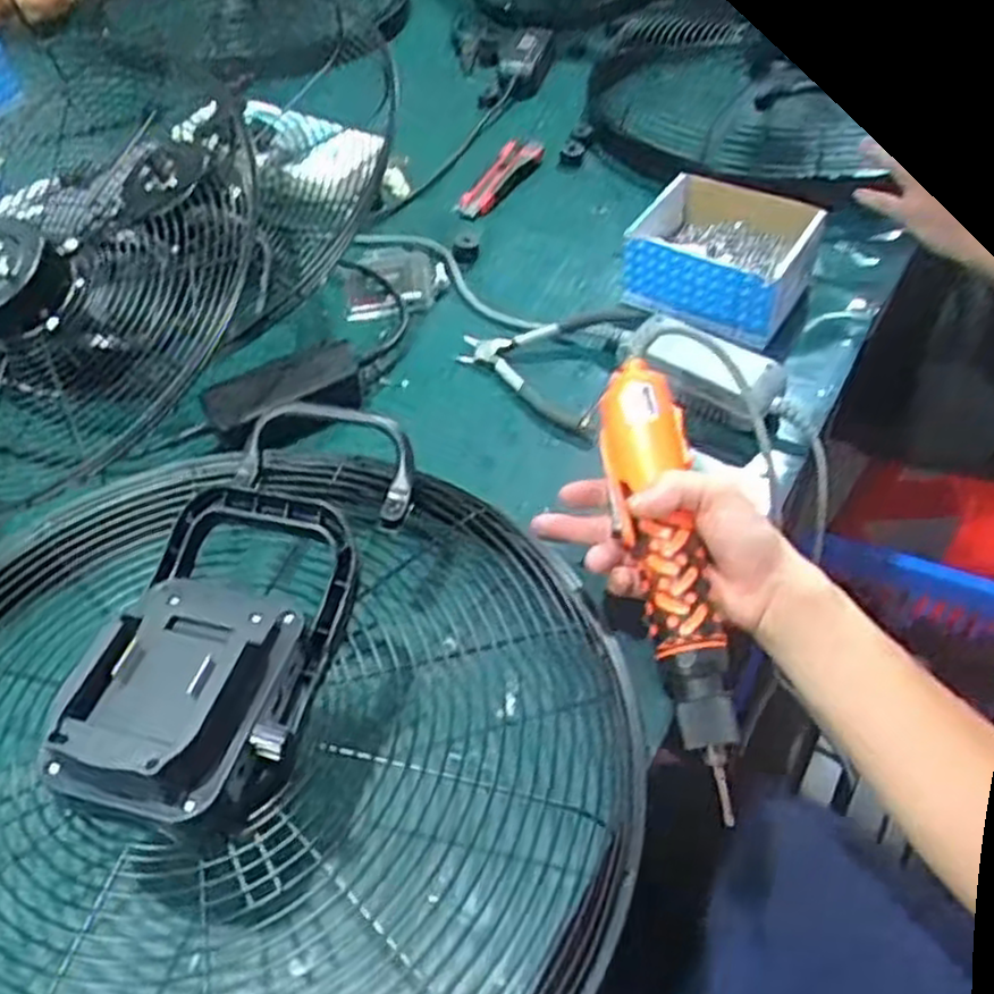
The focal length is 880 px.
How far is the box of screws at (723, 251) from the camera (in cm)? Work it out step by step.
Edge pixels: (629, 225), (807, 285)
True span across the line of sight ≈ 15.3 cm
Span in pixels = √((807 - 629)² + (285 - 225)²) = 188 px
Depth = focal length · true span / span in pixels = 880 · 15.3 / 188 = 71.6 cm
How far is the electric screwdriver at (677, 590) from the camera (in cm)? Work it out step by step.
Edge pixels: (634, 356), (725, 826)
True span across the line of sight ≈ 28.0 cm
Span in pixels = √((725 - 634)² + (826 - 356)²) = 479 px
Depth = focal length · true span / span in pixels = 880 · 28.0 / 479 = 51.4 cm
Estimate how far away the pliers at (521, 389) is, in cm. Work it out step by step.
Edge pixels: (464, 339), (595, 405)
True span across the line of sight ≈ 11.3 cm
Span in pixels = √((595 - 464)² + (405 - 339)²) = 147 px
Depth = focal length · true span / span in pixels = 880 · 11.3 / 147 = 67.6 cm
